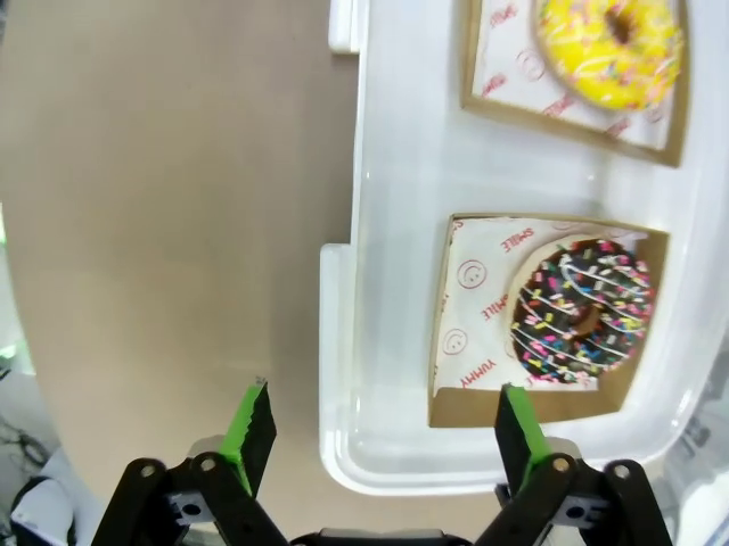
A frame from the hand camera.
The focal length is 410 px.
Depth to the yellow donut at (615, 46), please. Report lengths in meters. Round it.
From where the picture was taken, the yellow donut at (615, 46) is about 0.16 meters away.

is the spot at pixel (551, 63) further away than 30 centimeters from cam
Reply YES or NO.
NO

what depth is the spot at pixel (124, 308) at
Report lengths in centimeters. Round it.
Along the camera's viewing axis, the spot at pixel (124, 308) is 25 centimeters out.

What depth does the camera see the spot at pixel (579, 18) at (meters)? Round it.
The spot at pixel (579, 18) has a depth from the camera of 0.16 meters.

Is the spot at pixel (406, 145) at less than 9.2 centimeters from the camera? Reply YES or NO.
NO

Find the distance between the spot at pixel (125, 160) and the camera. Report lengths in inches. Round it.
From where the picture was taken, the spot at pixel (125, 160) is about 8 inches away.

